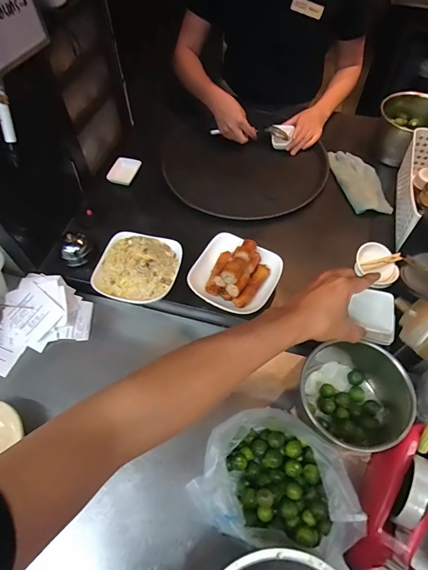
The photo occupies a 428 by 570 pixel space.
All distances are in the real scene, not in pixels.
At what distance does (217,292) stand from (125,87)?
594 millimetres

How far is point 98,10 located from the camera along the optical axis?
0.684 meters

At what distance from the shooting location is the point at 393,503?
45.3 cm

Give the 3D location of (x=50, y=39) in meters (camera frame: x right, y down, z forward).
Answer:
(-0.264, -0.395, 0.560)

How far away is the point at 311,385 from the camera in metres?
0.599

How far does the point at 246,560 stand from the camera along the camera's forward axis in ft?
1.348

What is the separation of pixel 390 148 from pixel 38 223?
828 mm

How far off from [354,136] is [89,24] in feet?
2.174

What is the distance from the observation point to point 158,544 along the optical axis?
0.497m

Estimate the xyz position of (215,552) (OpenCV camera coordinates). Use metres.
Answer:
(0.002, 0.378, 0.491)

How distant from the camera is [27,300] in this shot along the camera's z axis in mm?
669

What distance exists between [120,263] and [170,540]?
0.442m

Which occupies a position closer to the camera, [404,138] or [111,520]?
[111,520]

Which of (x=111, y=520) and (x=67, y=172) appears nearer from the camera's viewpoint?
(x=111, y=520)

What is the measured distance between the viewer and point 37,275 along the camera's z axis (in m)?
0.699

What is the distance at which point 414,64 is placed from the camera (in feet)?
4.994

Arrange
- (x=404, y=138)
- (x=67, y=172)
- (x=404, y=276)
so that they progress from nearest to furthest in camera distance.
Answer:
1. (x=404, y=276)
2. (x=67, y=172)
3. (x=404, y=138)

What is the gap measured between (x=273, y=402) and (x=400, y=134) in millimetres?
679

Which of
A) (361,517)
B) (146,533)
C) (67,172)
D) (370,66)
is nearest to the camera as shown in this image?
(361,517)

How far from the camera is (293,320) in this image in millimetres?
415

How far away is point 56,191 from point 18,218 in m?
0.095

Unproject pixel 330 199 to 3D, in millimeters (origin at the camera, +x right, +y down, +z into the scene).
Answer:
(265, -196, 794)
